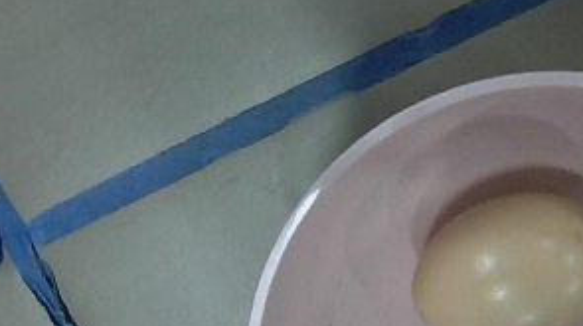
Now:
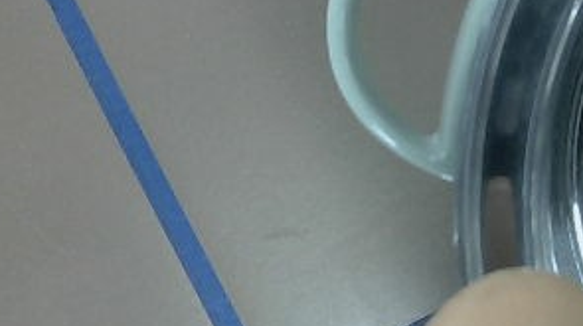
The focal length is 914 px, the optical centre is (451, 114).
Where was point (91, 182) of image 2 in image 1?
out of view
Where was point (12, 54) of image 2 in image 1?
out of view
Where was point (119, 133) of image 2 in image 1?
out of view
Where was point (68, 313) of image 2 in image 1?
out of view
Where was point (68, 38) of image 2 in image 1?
out of view
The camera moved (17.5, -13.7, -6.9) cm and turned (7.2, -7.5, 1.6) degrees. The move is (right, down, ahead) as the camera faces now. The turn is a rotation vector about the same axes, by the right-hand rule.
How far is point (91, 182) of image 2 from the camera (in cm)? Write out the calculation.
Match in image 1: out of view, so can't triangulate
Depth ≈ 33.7 cm
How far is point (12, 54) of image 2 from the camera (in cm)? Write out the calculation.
Match in image 1: out of view, so can't triangulate
Depth ≈ 33.9 cm
